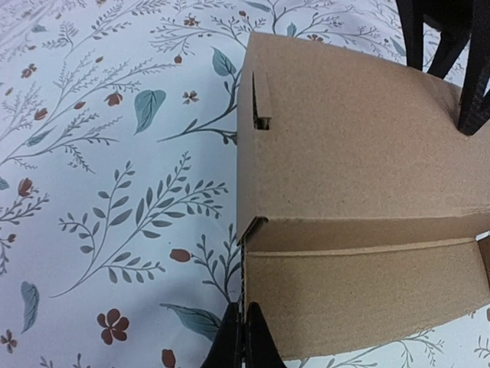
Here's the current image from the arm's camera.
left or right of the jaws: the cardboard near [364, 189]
Looks like right.
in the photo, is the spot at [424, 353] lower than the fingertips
Yes.
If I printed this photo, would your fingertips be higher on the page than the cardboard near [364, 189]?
No.
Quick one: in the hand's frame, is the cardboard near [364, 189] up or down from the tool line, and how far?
It's 4.9 cm up.
